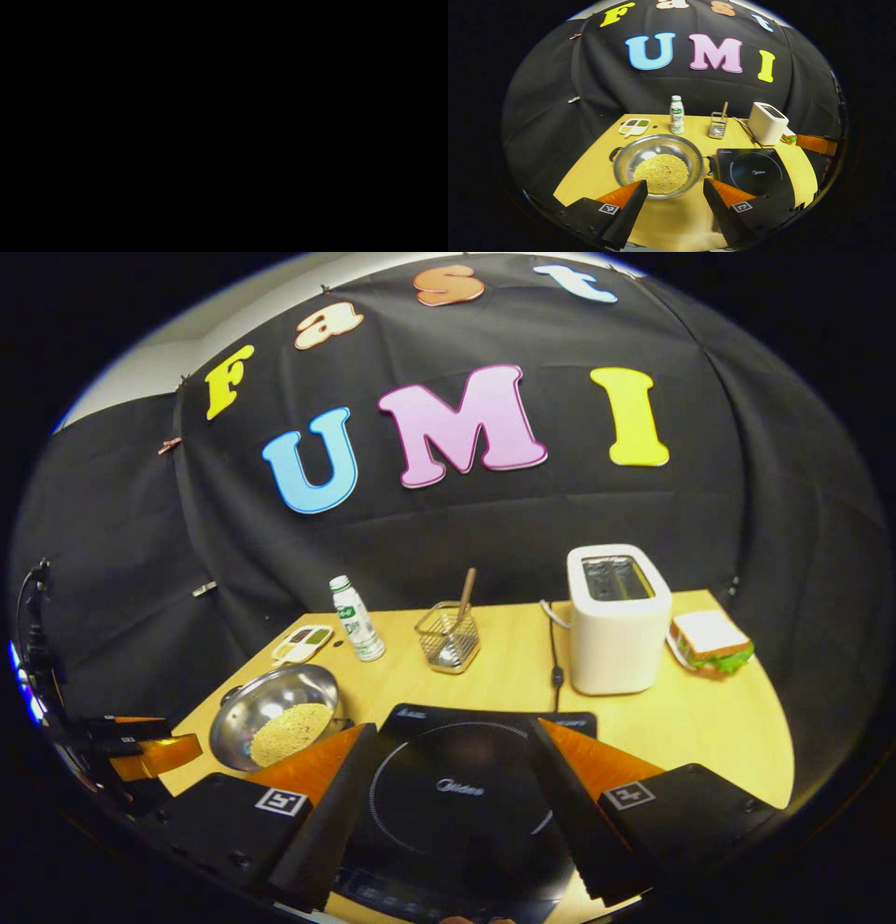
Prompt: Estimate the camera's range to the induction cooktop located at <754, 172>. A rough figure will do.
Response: 265 mm

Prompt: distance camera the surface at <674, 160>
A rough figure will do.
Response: 406 mm

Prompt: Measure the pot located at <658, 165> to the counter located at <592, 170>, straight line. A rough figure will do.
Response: 283 mm

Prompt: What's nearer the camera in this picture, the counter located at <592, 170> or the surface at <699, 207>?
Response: The surface at <699, 207>

